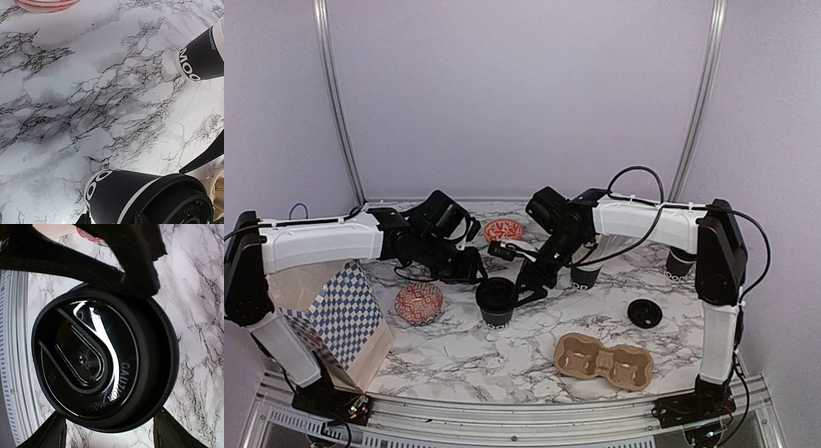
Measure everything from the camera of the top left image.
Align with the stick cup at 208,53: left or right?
Right
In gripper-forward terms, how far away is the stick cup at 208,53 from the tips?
6.8 inches
